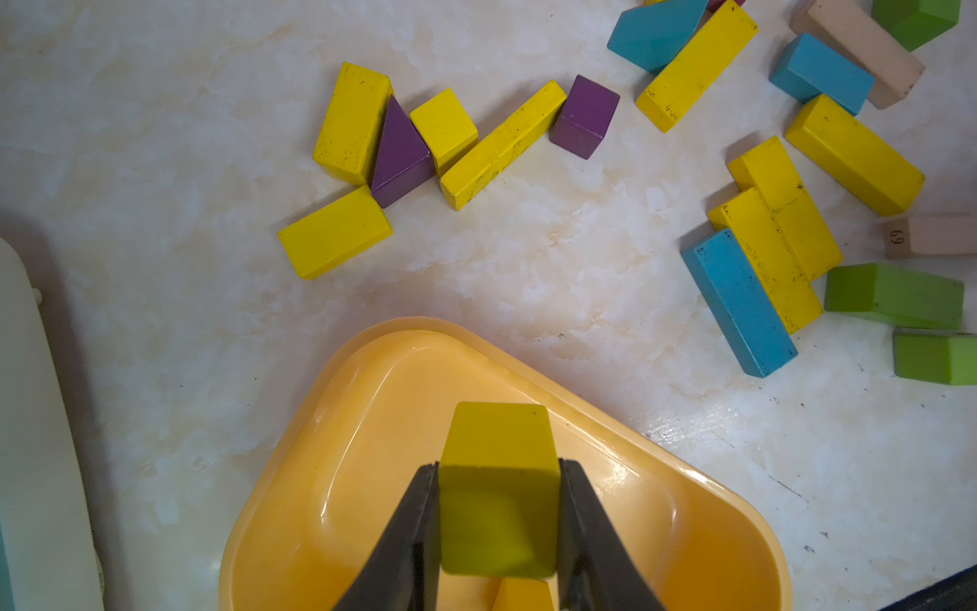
To slide the yellow block at 520,130 toward the blue bar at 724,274, which way should I push it, right or left, from the camera's view?
Options: left | right
right
Sweeping your eyes across from the left edge, would the blue bar be seen before or after the midpoint?
Options: after | before
after
If rows were numbered upward starting from the bottom edge, which of the yellow block at 520,130 or the blue bar would be in a higher-numbered row?
Options: the blue bar | the yellow block
the yellow block
Reading the picture upward from its lower edge, which comes last, the yellow block at 520,130 or the blue bar?
Options: the yellow block | the blue bar
the yellow block
